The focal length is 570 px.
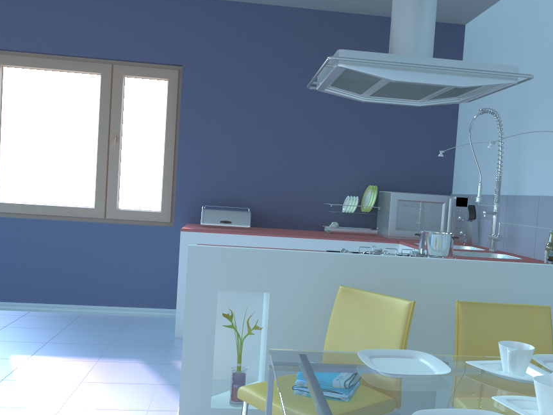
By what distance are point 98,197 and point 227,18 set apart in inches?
67.8

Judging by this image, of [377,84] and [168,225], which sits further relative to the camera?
[168,225]

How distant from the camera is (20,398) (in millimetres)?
2680

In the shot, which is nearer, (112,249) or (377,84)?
(377,84)

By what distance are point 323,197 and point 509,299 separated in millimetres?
2286

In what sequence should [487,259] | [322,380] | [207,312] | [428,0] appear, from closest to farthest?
1. [322,380]
2. [207,312]
3. [428,0]
4. [487,259]

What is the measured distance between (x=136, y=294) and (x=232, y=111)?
1.63 metres

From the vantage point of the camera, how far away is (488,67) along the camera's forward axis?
7.93 feet

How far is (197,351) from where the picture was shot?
2.34 m

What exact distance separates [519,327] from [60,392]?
6.98 feet

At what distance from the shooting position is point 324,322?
238 cm

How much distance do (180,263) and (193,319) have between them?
1612 mm

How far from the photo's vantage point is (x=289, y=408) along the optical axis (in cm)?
118

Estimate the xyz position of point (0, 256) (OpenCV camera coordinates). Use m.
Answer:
(-2.11, 0.38, 4.40)

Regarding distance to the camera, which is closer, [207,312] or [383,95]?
[207,312]

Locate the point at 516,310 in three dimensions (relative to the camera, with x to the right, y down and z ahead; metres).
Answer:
(0.85, 0.37, 1.99)

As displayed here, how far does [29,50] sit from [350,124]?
2513 millimetres

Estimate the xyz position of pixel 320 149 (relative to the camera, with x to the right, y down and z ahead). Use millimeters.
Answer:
(350, -462, 4565)

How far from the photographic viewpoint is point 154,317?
447 cm

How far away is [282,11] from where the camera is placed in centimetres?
451

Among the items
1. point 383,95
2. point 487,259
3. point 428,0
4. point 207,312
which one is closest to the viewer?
point 207,312

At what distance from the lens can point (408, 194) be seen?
425 cm

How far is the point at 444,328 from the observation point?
242 centimetres
